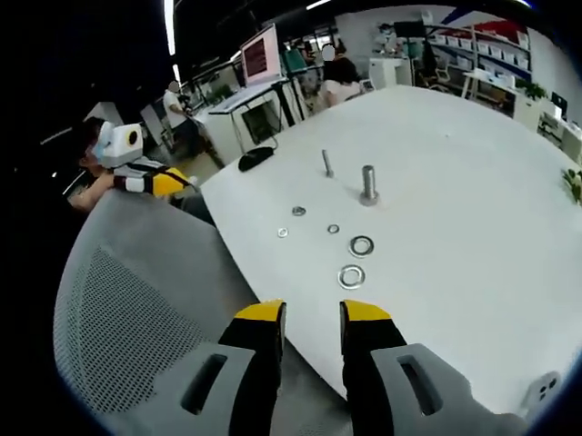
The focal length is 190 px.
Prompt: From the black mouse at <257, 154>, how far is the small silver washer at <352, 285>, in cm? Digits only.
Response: 43.0

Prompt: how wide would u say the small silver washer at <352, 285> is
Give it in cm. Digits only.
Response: 3.5

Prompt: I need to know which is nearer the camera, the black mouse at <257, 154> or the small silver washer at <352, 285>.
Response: small silver washer

